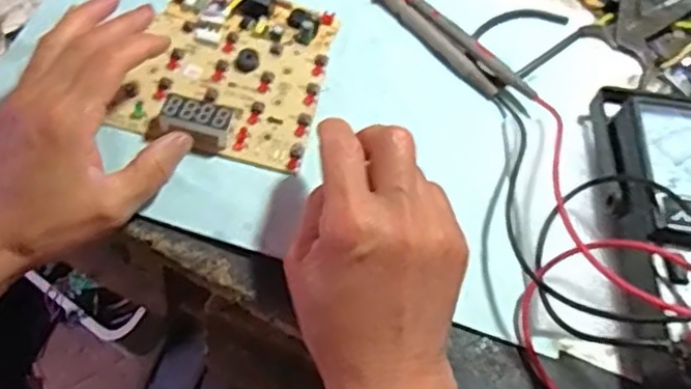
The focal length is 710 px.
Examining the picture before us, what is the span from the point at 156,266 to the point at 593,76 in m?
0.33

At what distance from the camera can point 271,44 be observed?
45.3 cm

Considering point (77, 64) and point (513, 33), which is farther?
point (513, 33)

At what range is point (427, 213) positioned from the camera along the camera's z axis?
33.6cm

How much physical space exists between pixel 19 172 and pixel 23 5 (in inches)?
6.20

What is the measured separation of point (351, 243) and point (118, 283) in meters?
0.29

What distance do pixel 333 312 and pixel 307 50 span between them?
0.651ft

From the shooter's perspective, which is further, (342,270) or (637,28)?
(637,28)

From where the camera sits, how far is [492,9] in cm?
51.0

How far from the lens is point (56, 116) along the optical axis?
0.34m

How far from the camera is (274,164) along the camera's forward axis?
41.9cm

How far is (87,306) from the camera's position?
869 mm

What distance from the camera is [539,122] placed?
460 millimetres

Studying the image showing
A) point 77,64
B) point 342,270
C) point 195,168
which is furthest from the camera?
point 195,168

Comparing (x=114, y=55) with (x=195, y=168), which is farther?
(x=195, y=168)

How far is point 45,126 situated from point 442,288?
0.21m

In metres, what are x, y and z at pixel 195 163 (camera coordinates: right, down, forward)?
(-0.088, -0.018, 0.409)

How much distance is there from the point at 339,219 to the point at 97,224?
12.8cm

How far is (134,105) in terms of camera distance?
1.360 ft

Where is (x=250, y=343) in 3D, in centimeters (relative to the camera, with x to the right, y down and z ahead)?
(-6.3, 9.6, 46.9)

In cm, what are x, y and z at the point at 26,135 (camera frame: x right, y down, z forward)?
(-16.2, -3.0, 34.6)

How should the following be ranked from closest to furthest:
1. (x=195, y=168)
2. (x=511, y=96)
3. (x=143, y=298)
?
(x=195, y=168) → (x=511, y=96) → (x=143, y=298)

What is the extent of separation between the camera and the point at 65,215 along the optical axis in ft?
1.14
